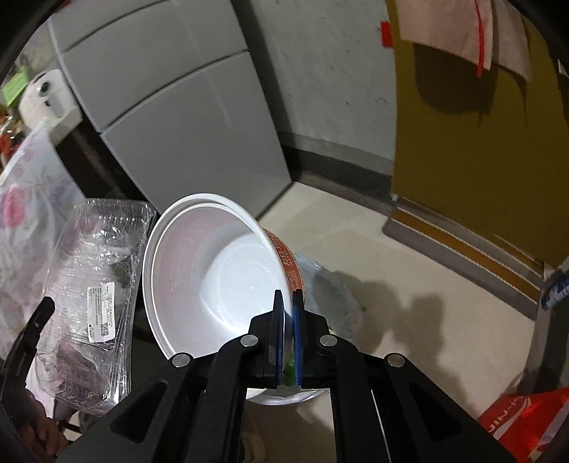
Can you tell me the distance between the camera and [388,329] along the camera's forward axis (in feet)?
1.748

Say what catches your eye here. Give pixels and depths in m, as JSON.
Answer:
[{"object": "white noodle bowl", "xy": [213, 274], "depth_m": 0.184}]

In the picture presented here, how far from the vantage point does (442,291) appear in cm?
54.2

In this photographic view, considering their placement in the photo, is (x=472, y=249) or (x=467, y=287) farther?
(x=472, y=249)

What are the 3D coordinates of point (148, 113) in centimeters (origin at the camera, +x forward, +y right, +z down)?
(38.8, -34.0, -31.6)

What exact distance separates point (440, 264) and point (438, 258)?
0.020m

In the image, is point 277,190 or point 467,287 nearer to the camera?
point 467,287

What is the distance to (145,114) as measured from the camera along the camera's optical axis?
38.3cm

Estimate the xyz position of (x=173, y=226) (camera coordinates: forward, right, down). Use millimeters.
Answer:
(159, -90, -13)

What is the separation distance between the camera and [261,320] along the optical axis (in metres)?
0.092

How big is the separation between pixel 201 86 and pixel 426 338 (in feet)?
3.077

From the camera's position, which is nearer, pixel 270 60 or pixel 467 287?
pixel 467 287

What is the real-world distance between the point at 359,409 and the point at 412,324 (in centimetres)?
61.1

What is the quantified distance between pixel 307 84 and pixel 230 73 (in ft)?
0.855

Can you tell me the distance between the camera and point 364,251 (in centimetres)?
69.3

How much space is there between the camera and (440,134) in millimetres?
400

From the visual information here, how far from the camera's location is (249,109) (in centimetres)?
61.6

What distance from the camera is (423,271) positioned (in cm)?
59.7
